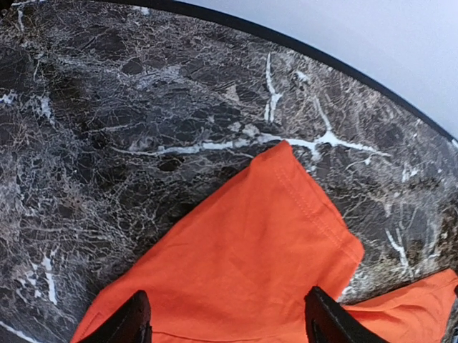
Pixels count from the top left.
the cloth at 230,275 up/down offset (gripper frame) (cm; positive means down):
6
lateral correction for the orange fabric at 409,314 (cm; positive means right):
27
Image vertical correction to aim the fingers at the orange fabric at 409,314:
down
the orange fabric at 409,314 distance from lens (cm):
24
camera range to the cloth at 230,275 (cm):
18
